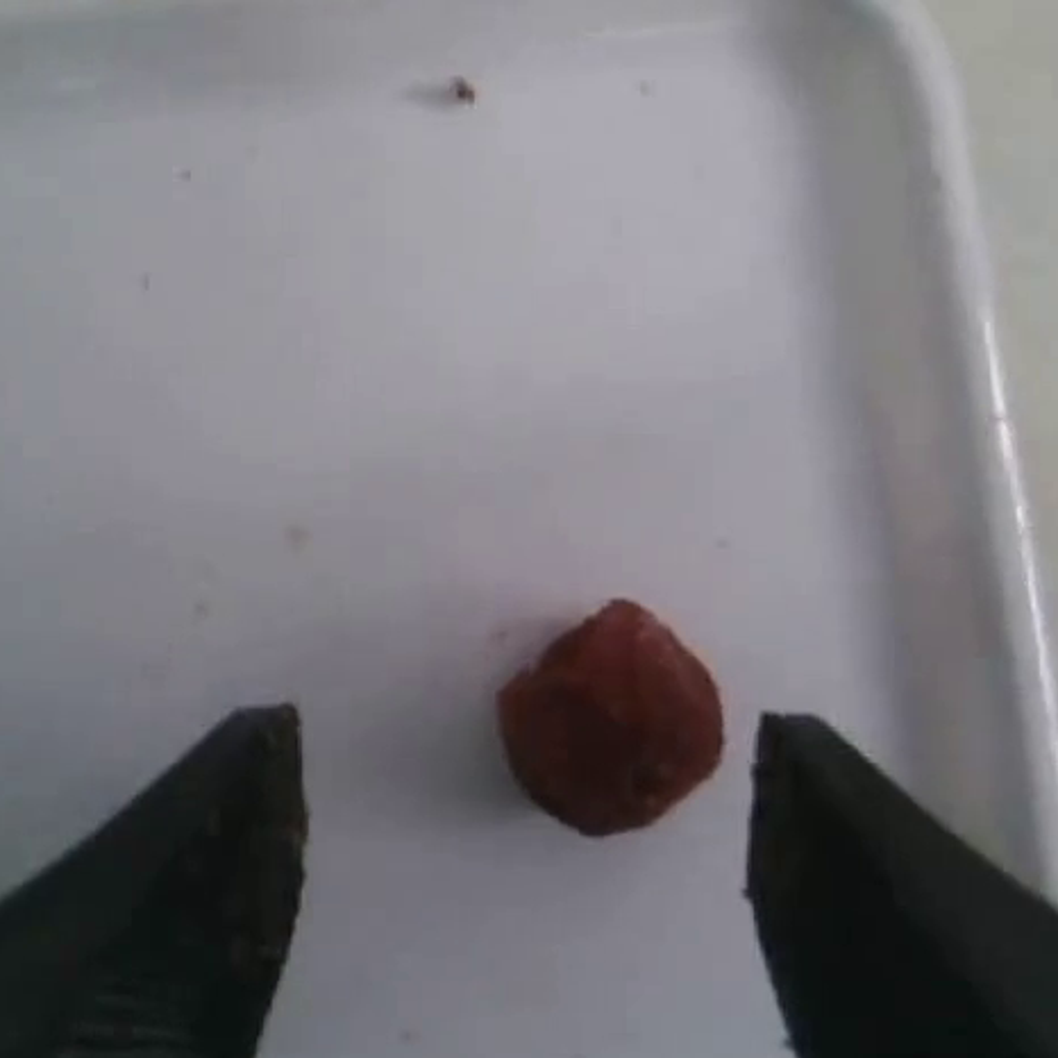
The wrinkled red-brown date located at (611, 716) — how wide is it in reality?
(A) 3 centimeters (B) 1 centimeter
A
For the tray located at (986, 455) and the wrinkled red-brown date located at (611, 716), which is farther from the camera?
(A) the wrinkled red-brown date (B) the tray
B
